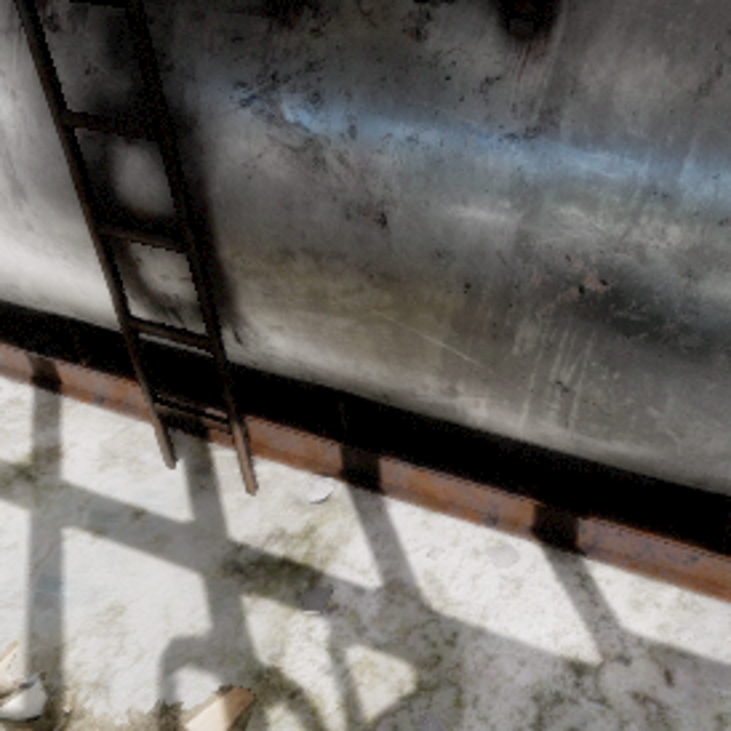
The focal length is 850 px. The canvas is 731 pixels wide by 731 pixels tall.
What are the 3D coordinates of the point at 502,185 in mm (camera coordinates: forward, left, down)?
(3408, -574, -748)

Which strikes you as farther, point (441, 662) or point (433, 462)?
point (433, 462)

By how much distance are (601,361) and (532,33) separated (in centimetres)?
140

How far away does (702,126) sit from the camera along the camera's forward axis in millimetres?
2998

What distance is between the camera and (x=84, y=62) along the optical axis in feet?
13.8

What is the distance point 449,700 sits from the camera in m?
4.47

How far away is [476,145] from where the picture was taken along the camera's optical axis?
3.41 m

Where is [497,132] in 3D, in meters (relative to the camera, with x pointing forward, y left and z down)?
(3.36, -0.55, -0.96)

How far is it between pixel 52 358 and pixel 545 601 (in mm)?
3807

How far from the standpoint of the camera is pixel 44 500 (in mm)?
5834

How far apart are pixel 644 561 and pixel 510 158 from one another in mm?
2708

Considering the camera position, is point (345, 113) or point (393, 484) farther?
point (393, 484)

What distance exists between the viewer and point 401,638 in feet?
15.6

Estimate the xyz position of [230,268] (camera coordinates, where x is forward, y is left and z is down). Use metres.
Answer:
(4.35, 0.65, -0.51)

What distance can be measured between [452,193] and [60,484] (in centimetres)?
365

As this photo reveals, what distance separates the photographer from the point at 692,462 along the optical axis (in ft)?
12.7

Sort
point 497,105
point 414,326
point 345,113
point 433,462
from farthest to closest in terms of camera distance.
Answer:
point 433,462 > point 414,326 > point 345,113 > point 497,105

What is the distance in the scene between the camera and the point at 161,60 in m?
4.02

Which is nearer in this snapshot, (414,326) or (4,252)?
(414,326)

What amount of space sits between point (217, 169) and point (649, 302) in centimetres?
208

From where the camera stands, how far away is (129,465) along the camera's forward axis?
19.7 ft

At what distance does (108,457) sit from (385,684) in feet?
8.44

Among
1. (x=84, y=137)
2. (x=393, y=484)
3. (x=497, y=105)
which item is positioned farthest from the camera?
(x=393, y=484)
